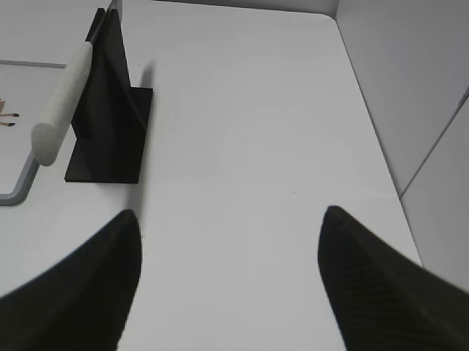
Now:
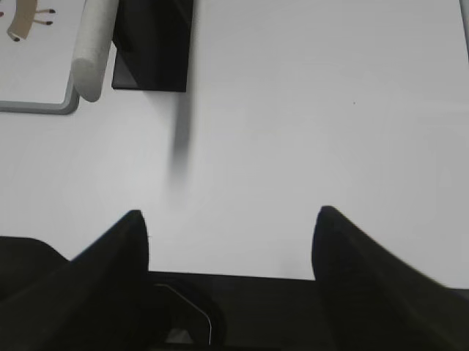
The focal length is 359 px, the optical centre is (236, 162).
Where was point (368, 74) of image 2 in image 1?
[303, 167]
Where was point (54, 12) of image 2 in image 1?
[18, 115]
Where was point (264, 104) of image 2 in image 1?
[213, 193]
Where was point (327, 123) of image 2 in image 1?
[271, 208]
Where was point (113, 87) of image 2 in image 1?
[66, 180]
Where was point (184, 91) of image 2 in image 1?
[136, 182]
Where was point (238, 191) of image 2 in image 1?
[188, 275]
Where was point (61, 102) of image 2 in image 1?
[10, 192]
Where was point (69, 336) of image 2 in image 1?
on the gripper
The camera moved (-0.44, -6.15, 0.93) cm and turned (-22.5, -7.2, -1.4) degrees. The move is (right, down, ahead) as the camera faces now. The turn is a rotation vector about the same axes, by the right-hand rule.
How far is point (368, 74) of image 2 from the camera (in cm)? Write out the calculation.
Same point in image 1: (303, 167)
Lens distortion: small
With the camera's turn undone = (303, 167) rotated by (22.5, 7.2, 1.4) degrees = (360, 19)
Disparity in y = 19 - 74 = -55 px
Pixels from centre = 19 - 162 = -143 px
Depth = (focal length * move down - pixels from centre * move ahead) / disparity = (359 * (-6.15) - (-143) * 0.93) / (-55) = (-2207.85 - (-132.99)) / (-55) = -2074.86 / (-55) = 37.7 cm
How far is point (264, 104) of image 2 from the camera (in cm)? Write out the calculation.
Same point in image 1: (213, 193)
Lens distortion: small
With the camera's turn undone = (213, 193) rotated by (22.5, 7.2, 1.4) degrees = (260, 48)
Disparity in y = 48 - 104 = -56 px
Pixels from centre = 48 - 162 = -114 px
Depth = (focal length * move down - pixels from centre * move ahead) / disparity = (359 * (-6.15) - (-114) * 0.93) / (-56) = (-2207.85 - (-106.02)) / (-56) = -2101.83 / (-56) = 37.5 cm
